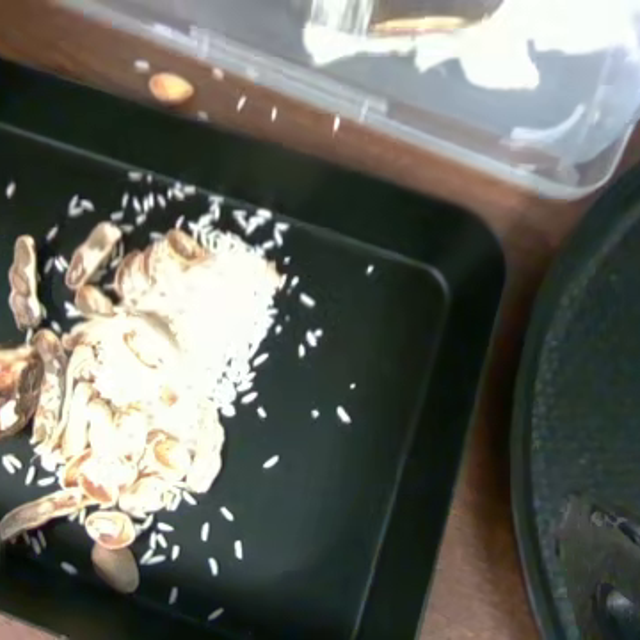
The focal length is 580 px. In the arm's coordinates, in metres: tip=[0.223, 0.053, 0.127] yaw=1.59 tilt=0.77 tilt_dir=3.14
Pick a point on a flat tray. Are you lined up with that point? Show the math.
Flat tray: pixel (390, 447)
Going straight down, the gripper lands at: (270, 514)
Error right in the image: about 0.049 m
Error up in the image: about 0.026 m
Image right, in the arm's axes = (cos(yaw), sin(yaw)) = (cos(1.59), sin(1.59)) = (-0.019, 1.000)
Image up, in the arm's axes = (-sin(yaw), cos(yaw)) = (-1.000, -0.019)
Move = error right * image right + error up * image up = 0.049 * (-0.019, 1.000) + 0.026 * (-1.000, -0.019) = (-0.027, 0.049) m
Target = tip + move = (0.223, 0.053) + (-0.027, 0.049) = (0.196, 0.102) m
Distance to move = sqrt((-0.027)^2 + 0.049^2) = 0.056 m
Lined up (within 0.02 m)? 0.056 >= 0.02, so no
